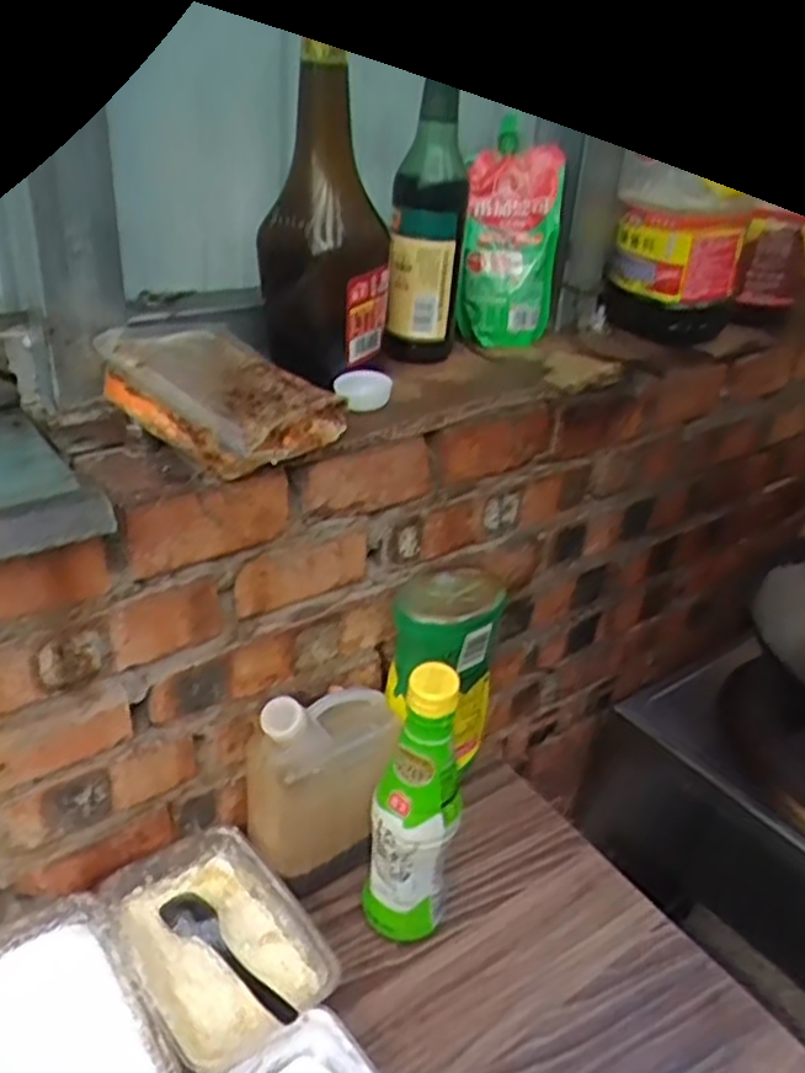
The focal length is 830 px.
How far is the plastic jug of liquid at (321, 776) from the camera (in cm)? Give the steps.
Endpoints: (349, 687), (295, 887)
Real size ≈ 16.2 cm
Apparent size = √((349 - 295)² + (887 - 687)²) = 207 px
Distance from the camera = focal length · real size / apparent size = 830 · 16.2 / 207 = 65.0 cm
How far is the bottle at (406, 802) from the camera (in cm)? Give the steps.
Endpoints: (444, 665), (390, 941)
Real size ≈ 20.5 cm
Apparent size = √((444 - 390)² + (941 - 665)²) = 281 px
Distance from the camera = focal length · real size / apparent size = 830 · 20.5 / 281 = 60.6 cm
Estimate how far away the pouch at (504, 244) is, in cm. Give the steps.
Endpoints: (514, 113), (492, 348)
Real size ≈ 22.2 cm
Apparent size = √((514 - 492)² + (348 - 113)²) = 236 px
Distance from the camera = focal length · real size / apparent size = 830 · 22.2 / 236 = 78.1 cm
